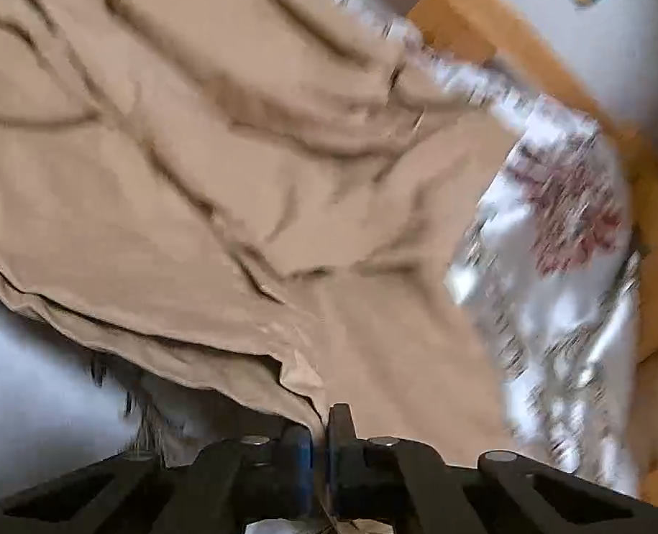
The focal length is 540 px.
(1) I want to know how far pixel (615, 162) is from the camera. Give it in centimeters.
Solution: 59.6 cm.
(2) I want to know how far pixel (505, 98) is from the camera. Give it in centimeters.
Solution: 60.3 cm.
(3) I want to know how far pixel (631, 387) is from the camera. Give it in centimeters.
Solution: 41.4 cm.
